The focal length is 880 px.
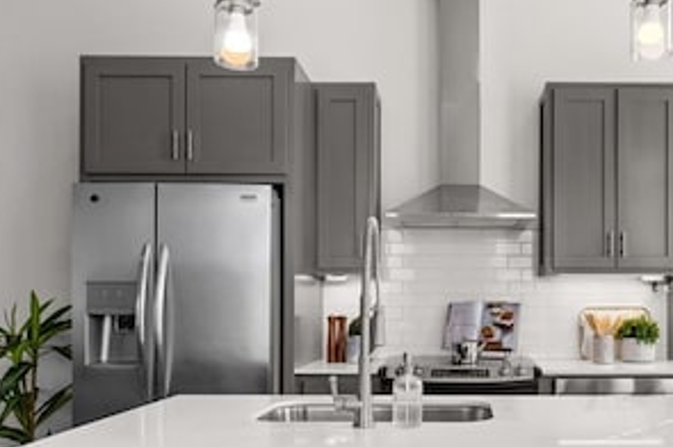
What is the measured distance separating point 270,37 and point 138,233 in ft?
4.66

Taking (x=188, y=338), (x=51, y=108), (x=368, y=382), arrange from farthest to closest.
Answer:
(x=51, y=108)
(x=188, y=338)
(x=368, y=382)

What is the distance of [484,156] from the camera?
15.5ft

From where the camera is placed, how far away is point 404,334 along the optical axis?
471cm

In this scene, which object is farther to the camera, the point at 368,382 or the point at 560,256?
the point at 560,256

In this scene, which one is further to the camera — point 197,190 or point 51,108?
point 51,108

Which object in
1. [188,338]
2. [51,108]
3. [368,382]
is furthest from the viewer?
[51,108]

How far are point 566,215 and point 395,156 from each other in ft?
3.31

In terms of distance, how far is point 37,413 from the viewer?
4.61 meters

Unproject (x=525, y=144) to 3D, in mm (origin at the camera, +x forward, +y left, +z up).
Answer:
(4697, -1028, 427)

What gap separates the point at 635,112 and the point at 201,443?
306 cm

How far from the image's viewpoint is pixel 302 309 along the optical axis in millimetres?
4630

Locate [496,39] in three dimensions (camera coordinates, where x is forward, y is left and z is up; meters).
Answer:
(4.78, -0.87, 0.99)

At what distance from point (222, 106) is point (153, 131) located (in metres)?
0.34

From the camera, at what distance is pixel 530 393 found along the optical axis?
3.92 metres

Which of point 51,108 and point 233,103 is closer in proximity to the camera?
point 233,103

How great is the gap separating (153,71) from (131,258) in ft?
2.93

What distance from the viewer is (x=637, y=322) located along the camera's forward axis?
4217 mm

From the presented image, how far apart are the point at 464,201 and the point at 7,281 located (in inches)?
99.7

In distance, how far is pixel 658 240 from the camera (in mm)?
4221

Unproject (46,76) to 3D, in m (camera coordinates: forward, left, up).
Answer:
(5.08, 1.53, 0.78)

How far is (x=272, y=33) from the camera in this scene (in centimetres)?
495

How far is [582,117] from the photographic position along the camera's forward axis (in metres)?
4.32
